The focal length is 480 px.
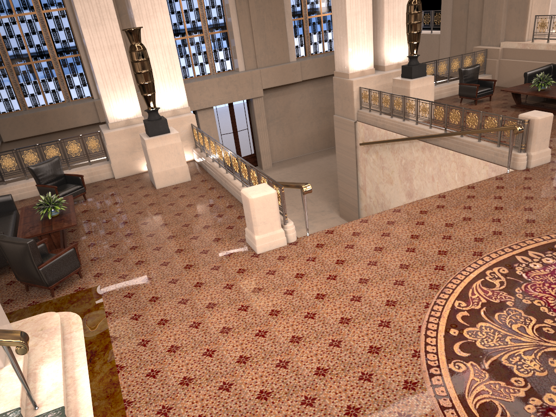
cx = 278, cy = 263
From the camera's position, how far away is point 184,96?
10355 millimetres

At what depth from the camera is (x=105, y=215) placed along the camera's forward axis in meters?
8.40

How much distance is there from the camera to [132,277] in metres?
6.33

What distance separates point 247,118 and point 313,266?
13553mm

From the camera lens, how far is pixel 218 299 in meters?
5.60

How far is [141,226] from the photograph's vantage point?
7799mm

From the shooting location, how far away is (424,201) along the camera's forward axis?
7.28 meters

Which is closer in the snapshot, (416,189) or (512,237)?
(512,237)

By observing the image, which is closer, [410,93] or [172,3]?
[410,93]

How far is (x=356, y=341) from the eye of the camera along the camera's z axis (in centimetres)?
465

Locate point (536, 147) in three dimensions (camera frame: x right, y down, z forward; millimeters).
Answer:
(4206, -1877, 7777)

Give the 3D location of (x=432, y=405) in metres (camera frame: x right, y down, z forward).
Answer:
(1.25, 1.15, 3.86)

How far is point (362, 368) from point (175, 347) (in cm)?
191

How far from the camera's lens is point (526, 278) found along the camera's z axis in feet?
17.1

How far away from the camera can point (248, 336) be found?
4917 millimetres

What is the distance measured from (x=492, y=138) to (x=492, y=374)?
22.3 feet

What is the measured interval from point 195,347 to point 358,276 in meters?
2.08

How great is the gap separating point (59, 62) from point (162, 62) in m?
7.61

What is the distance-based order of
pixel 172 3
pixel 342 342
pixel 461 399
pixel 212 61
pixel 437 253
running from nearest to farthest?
pixel 461 399 → pixel 342 342 → pixel 437 253 → pixel 172 3 → pixel 212 61

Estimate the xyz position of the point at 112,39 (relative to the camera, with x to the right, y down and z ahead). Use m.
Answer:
(-3.24, -4.39, 9.37)

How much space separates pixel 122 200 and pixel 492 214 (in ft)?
20.9

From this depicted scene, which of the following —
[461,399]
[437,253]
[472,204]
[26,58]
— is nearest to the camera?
[461,399]

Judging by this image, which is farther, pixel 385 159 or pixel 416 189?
pixel 385 159
